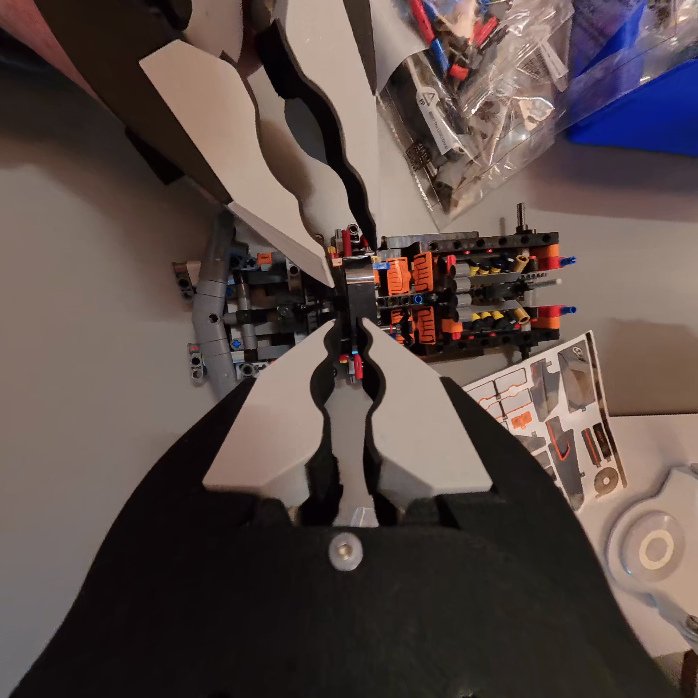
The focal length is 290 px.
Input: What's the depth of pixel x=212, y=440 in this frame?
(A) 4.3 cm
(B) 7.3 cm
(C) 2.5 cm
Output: B
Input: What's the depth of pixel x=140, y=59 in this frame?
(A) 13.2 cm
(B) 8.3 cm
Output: B
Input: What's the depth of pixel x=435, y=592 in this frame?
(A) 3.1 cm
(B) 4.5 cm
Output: B
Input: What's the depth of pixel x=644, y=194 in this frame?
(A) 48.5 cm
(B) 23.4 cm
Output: B
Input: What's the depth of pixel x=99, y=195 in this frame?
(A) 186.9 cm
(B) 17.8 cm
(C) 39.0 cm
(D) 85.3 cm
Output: B
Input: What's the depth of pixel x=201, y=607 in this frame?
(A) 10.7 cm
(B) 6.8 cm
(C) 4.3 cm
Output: C
